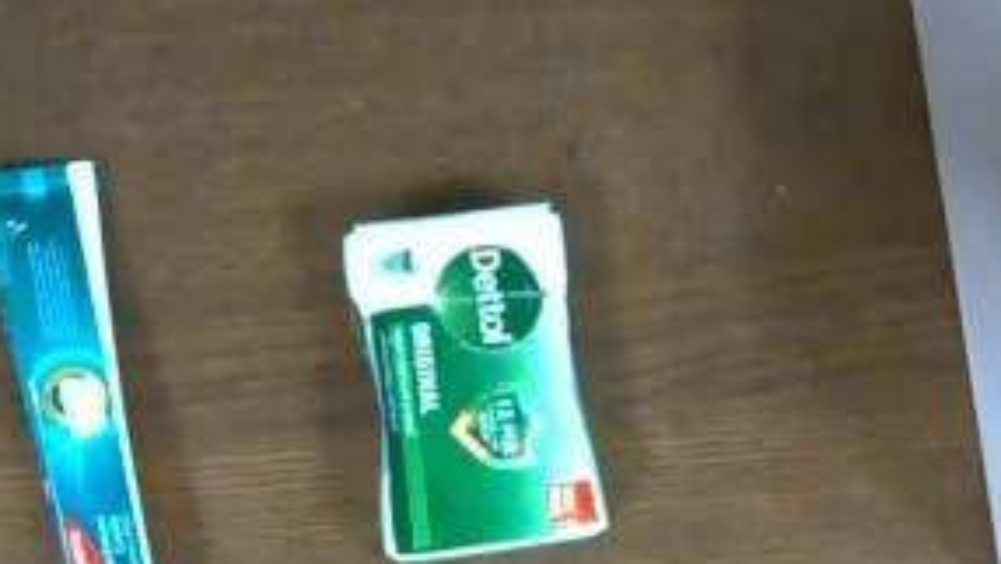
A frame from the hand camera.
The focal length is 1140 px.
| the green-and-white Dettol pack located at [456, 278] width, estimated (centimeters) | 4.8 |
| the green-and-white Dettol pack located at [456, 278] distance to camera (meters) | 0.286 |
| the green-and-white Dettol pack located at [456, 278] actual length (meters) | 0.085 |
